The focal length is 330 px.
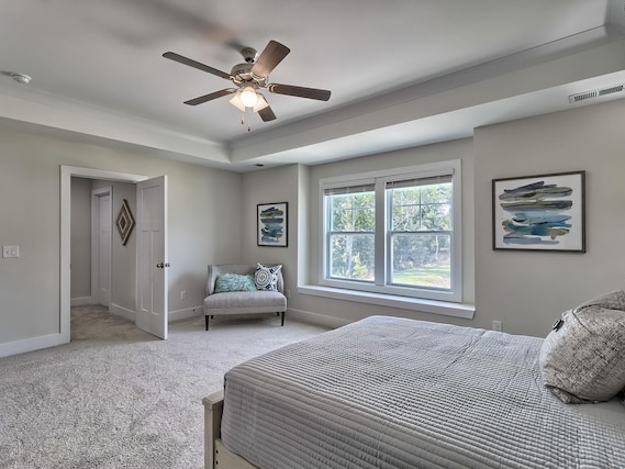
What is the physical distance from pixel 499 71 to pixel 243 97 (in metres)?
2.05

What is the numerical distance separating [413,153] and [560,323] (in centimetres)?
293

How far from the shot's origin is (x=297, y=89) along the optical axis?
2.41 metres

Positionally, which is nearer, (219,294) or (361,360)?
(361,360)

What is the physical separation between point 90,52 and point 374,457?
313 cm

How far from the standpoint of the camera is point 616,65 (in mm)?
2251

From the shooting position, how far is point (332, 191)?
4920 millimetres

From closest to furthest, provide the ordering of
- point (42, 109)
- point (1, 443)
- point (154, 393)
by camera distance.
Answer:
point (1, 443), point (154, 393), point (42, 109)

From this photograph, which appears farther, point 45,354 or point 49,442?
point 45,354

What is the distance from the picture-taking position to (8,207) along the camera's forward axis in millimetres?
3398

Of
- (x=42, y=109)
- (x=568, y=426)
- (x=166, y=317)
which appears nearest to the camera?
(x=568, y=426)

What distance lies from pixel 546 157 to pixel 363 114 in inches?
68.4

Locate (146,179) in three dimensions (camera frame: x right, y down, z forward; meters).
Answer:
(-2.23, -0.74, 4.37)

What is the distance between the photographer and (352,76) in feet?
9.49

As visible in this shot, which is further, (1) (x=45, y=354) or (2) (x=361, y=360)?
(1) (x=45, y=354)

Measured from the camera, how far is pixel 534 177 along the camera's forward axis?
3.01 metres

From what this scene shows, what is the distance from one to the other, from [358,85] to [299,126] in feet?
3.82

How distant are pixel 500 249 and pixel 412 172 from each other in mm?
1409

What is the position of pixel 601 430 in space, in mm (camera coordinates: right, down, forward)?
(894, 605, 1035)

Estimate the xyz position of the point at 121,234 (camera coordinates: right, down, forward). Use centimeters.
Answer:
(-303, 0, 514)

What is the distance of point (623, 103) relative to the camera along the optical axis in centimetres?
266

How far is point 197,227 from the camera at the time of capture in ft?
16.7

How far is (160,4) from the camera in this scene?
1.97 meters
